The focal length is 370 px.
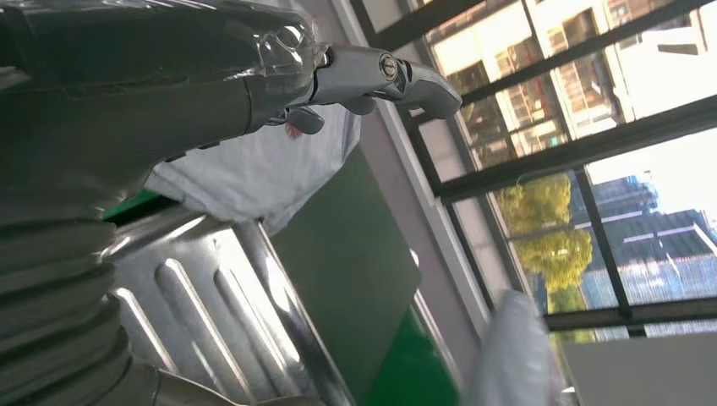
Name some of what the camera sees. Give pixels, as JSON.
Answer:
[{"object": "ribbed pan", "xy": [203, 304]}, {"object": "boxed parcel", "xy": [254, 168]}]

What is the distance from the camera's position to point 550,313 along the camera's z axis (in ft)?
10.08
